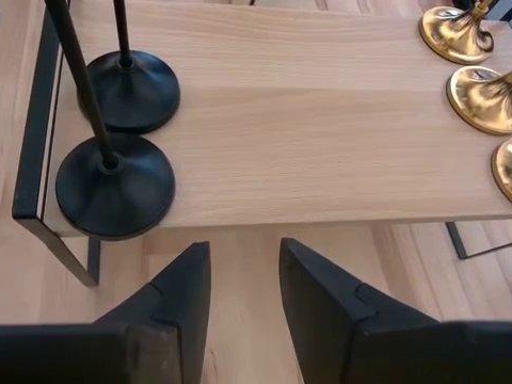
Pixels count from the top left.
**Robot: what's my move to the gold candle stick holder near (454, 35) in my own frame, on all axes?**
Right by 19.6 centimeters, up by 8.0 centimeters, forward by 23.1 centimeters

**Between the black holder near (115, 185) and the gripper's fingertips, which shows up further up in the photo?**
The black holder near (115, 185)

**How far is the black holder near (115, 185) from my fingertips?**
10.3 centimeters

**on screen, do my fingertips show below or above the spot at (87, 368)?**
Above

